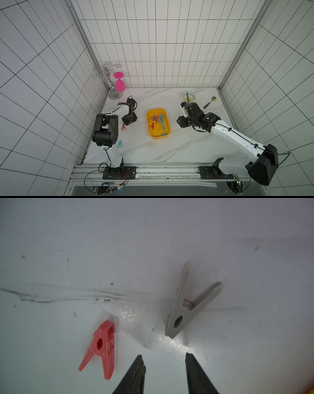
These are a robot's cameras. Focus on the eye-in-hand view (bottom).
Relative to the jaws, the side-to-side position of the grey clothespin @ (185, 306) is 2.0 centimetres to the right.
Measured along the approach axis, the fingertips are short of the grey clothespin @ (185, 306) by 1.3 centimetres.
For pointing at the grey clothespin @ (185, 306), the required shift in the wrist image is up.
